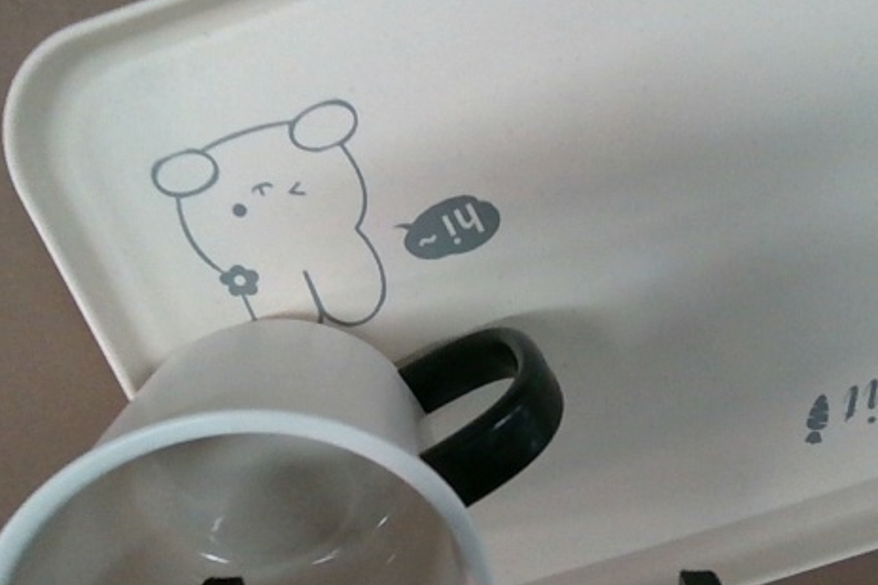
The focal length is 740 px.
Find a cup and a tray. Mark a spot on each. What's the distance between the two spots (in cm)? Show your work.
Cup: at (269, 460), depth ≈ 21.9 cm
Tray: at (744, 125), depth ≈ 20.4 cm
Difference across the image ≈ 16.8 cm
Depth difference = 21.9 - 20.4 = 1.5 cm
Distance = sqrt(difference across the image^2 + depth difference^2) = sqrt(16.8^2 + 1.5^2) = 16.9 cm
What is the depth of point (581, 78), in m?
0.198
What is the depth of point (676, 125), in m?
0.203
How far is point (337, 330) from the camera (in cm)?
21.7
